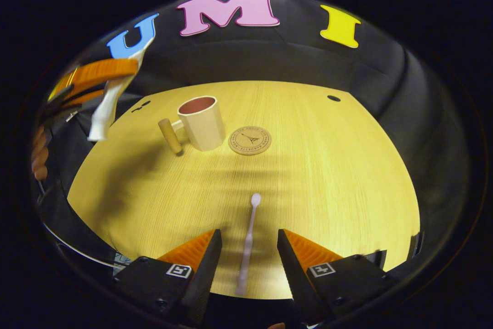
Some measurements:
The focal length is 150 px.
> how far away is the cup from the camera in this shot
[A] 35 centimeters
[B] 57 centimeters
[C] 22 centimeters
C
> Where along the depth axis is the round coaster, counting from the camera?
[A] 14 centimeters
[B] 65 centimeters
[C] 30 centimeters
C
> How broad is the round coaster?
[A] 9 centimeters
[B] 19 centimeters
[C] 41 centimeters
A
> Straight-line distance, the round coaster at (249, 140) to the cup at (199, 112)?
[A] 13 centimeters
[B] 4 centimeters
[C] 2 centimeters
[D] 7 centimeters
A
